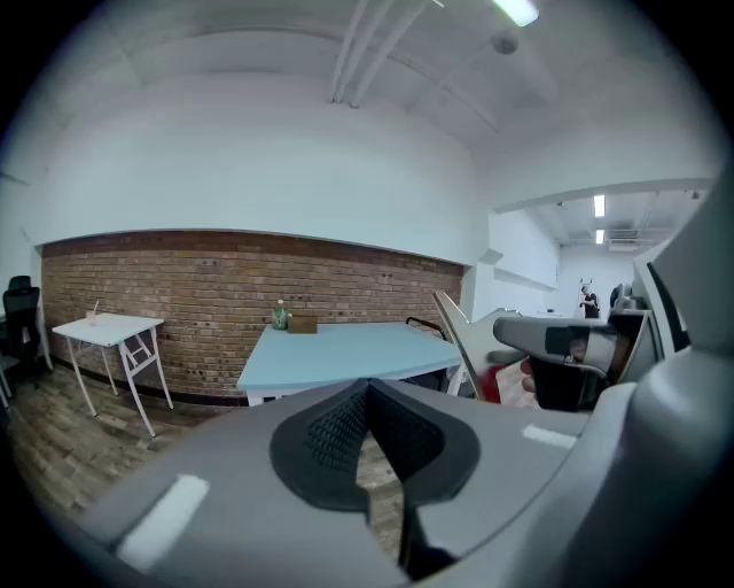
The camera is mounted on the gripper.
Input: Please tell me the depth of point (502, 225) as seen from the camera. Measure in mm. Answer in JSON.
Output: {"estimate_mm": 1761}
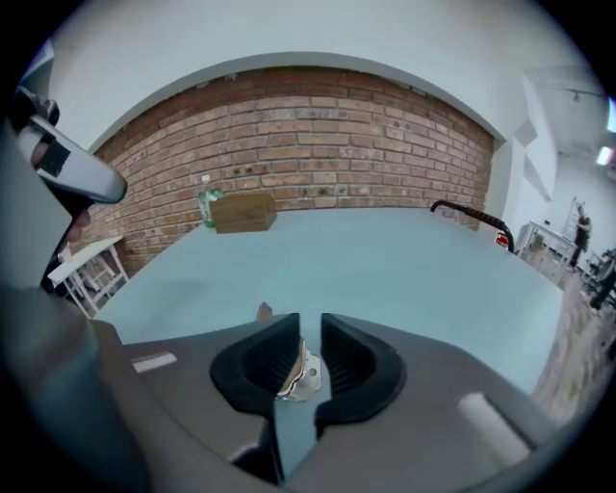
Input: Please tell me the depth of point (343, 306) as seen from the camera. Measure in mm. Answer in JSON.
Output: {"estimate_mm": 194}
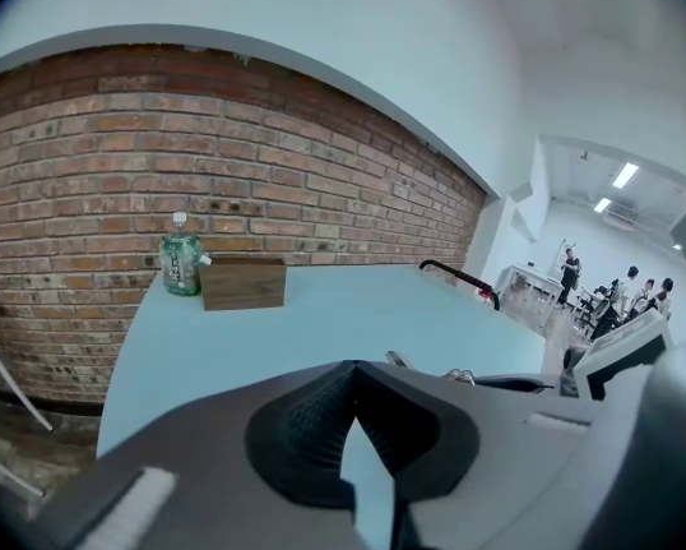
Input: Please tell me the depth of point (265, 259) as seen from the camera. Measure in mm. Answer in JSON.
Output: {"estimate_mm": 453}
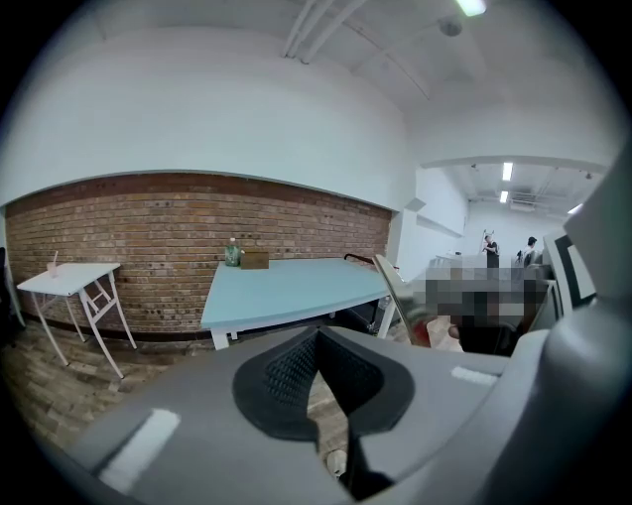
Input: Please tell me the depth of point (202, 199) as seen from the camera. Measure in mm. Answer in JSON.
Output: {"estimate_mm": 934}
